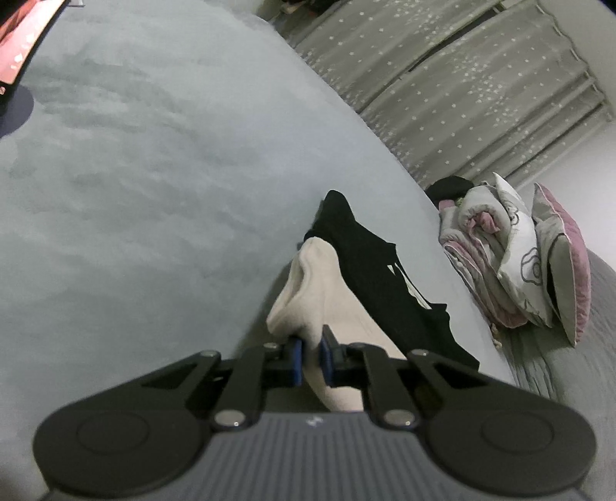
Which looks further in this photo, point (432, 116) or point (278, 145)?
point (432, 116)

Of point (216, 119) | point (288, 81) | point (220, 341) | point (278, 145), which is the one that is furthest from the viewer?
point (288, 81)

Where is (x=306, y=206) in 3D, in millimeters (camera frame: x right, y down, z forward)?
(-10, -73, 346)

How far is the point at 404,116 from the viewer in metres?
2.082

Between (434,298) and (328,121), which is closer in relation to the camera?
(434,298)

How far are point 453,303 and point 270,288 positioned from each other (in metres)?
0.558

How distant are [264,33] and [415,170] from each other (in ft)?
5.549

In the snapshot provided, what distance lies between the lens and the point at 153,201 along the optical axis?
18.1 cm

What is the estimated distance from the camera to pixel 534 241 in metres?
0.834

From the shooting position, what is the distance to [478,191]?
43.08 inches

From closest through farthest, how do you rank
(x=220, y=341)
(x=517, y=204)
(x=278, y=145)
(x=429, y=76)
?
(x=220, y=341), (x=278, y=145), (x=517, y=204), (x=429, y=76)

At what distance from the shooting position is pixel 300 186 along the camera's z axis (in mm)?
363

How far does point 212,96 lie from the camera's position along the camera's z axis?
0.327 metres

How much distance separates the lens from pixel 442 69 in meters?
1.777

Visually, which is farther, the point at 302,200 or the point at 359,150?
the point at 359,150

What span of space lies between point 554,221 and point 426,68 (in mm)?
1788

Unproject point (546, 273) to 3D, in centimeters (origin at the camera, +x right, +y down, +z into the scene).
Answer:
(79.6, 2.0, 75.5)

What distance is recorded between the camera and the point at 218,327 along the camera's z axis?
0.564ft

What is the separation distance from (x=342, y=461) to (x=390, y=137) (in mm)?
2505

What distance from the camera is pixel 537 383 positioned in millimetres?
700

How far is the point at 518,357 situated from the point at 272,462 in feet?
3.750

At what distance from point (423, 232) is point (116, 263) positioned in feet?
2.580

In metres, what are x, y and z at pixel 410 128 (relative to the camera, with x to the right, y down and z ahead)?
(0.795, -1.156, 2.113)
